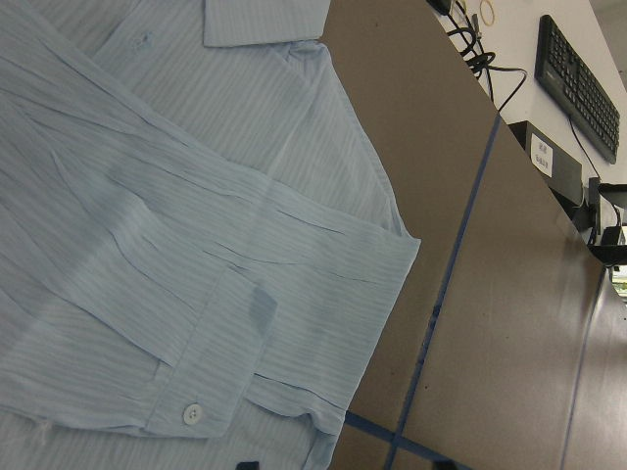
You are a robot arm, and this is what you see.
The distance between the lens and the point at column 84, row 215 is 25.0 cm.
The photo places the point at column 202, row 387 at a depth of 29.0 cm.
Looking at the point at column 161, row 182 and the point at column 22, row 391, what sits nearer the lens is the point at column 22, row 391.
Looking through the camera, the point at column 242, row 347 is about 31.1 cm away.
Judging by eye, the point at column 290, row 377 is 33.4 cm from the camera.
